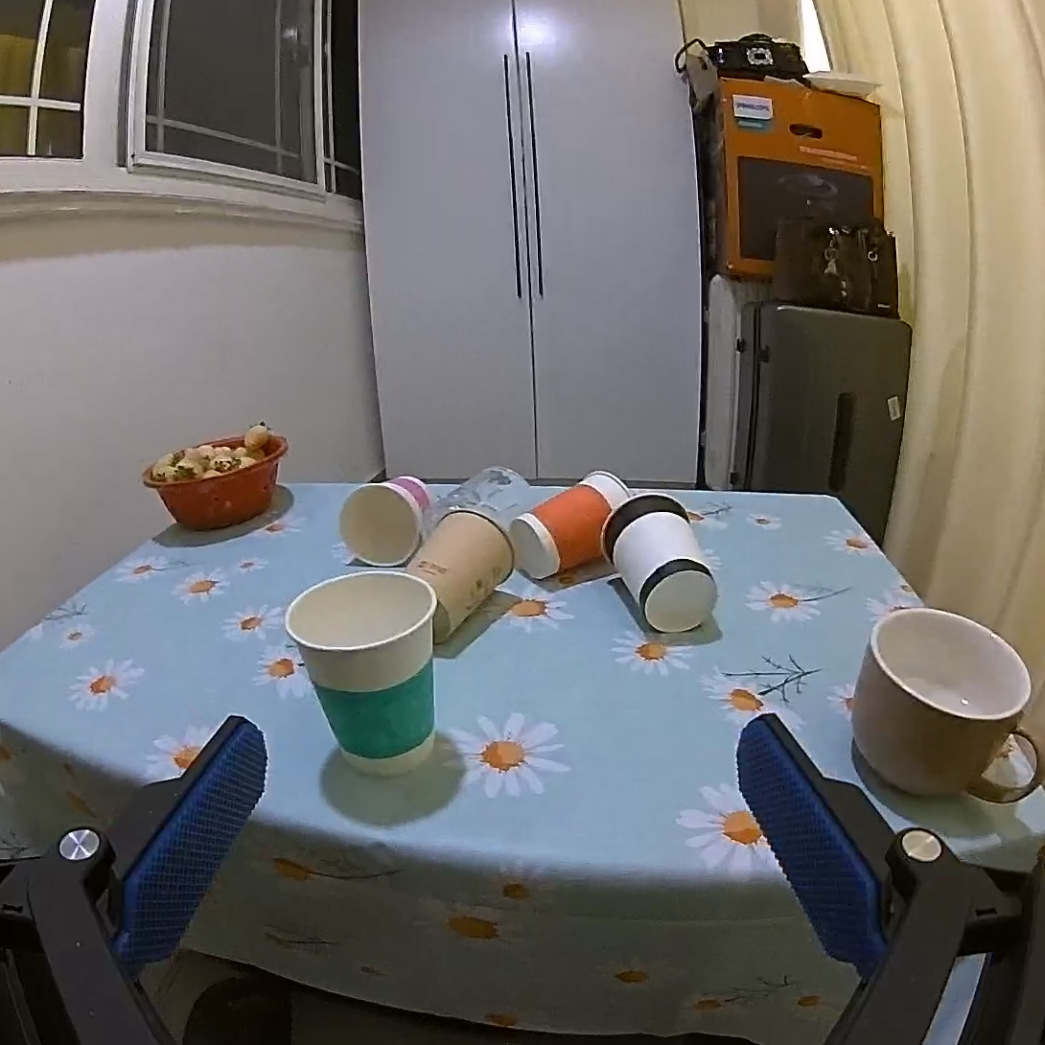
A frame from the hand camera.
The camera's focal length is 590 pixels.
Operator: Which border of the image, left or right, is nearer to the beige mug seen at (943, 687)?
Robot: Right
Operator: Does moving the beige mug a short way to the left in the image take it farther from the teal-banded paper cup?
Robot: No
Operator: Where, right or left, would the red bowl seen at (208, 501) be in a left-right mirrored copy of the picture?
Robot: Right
